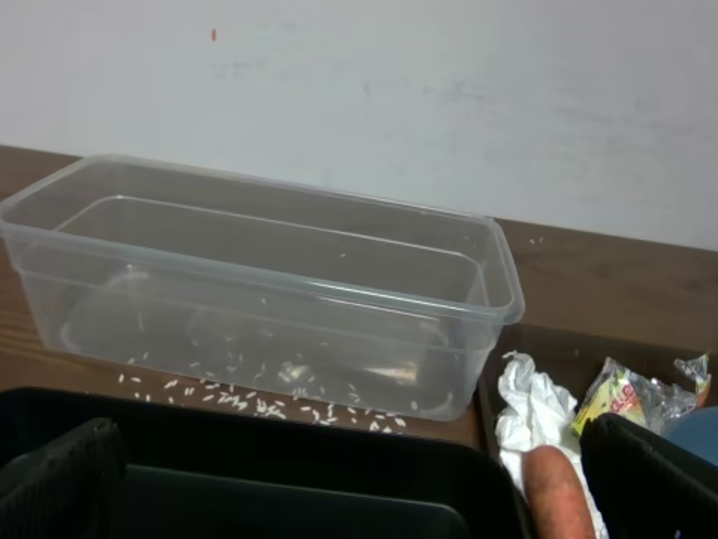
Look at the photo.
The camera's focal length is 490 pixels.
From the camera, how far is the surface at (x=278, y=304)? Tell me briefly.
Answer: It's roughly 0.271 m from the lens.
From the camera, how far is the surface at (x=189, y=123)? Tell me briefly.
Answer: It's roughly 0.587 m from the lens.
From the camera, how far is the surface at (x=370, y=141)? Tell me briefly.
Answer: It's roughly 0.581 m from the lens.
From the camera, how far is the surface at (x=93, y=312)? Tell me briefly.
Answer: It's roughly 0.300 m from the lens.
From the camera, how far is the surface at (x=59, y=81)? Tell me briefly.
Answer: It's roughly 0.573 m from the lens.
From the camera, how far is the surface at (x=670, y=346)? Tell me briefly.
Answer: It's roughly 0.428 m from the lens.
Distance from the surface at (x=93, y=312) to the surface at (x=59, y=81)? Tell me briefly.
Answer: That's roughly 0.419 m.
